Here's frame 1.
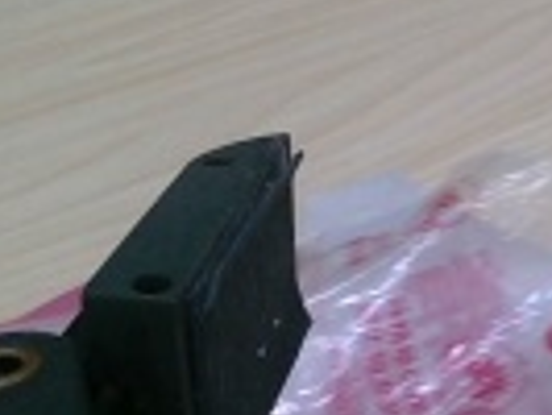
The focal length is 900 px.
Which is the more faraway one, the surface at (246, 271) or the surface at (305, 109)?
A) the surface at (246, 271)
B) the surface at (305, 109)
B)
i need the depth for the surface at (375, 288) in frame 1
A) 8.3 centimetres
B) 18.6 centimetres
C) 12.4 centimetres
B)
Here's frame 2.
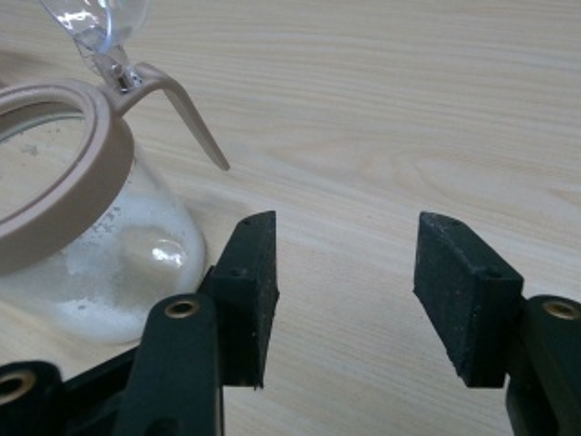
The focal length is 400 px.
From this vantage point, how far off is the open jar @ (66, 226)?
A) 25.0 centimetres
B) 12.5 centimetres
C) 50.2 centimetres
B)
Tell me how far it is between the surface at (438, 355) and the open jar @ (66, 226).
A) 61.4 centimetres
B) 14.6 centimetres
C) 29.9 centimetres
B)
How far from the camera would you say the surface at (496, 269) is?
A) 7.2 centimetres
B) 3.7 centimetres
A)
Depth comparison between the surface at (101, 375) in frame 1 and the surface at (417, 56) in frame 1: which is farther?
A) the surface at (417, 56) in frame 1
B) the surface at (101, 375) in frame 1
A)
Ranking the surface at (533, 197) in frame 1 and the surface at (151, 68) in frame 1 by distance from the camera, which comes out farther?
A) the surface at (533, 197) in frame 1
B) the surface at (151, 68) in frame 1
B)
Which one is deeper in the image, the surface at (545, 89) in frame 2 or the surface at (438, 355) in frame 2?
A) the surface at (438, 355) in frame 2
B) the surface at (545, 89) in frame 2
B)
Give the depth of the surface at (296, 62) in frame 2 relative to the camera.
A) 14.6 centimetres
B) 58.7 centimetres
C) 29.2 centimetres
C)
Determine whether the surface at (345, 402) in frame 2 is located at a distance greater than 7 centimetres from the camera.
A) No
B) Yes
B)
